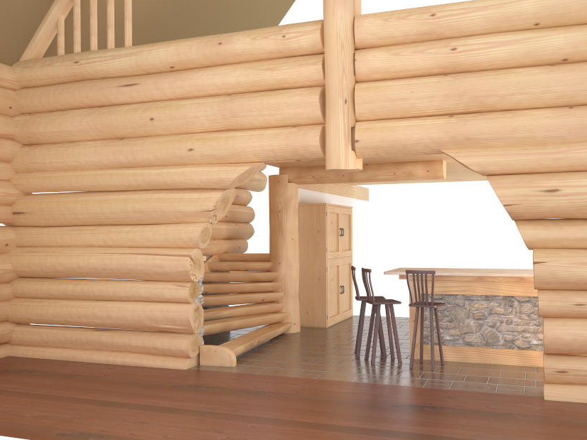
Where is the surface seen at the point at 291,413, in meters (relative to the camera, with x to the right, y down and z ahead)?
(-0.02, 1.95, 6.31)

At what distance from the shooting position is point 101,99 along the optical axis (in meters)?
9.16

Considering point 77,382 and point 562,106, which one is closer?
point 562,106

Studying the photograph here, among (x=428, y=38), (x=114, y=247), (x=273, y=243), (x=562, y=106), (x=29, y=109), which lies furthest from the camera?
(x=273, y=243)

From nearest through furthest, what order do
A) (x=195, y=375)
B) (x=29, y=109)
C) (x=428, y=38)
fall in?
(x=428, y=38), (x=195, y=375), (x=29, y=109)

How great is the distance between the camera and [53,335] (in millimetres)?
9303

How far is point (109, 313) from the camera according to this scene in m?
8.90

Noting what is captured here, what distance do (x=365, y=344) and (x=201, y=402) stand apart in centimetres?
411

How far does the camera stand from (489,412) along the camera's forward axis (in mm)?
6271

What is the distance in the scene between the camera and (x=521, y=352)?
8.49m

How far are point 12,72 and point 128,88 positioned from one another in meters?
2.08

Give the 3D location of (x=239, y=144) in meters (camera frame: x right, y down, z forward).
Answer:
(-0.70, -0.98, 8.22)

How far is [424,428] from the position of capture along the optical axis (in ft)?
19.0

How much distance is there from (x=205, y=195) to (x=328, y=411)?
3.52 metres

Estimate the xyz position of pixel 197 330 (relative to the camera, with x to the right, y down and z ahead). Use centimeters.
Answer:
(-131, 150, 855)

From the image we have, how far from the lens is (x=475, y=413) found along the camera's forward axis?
6252 mm

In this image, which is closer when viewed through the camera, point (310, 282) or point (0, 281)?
point (0, 281)

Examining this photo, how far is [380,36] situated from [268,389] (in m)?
4.41

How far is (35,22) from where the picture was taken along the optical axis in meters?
9.52

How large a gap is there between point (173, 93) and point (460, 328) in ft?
16.9

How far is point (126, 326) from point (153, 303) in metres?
0.55

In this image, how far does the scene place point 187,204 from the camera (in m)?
8.58

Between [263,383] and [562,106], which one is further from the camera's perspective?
[263,383]
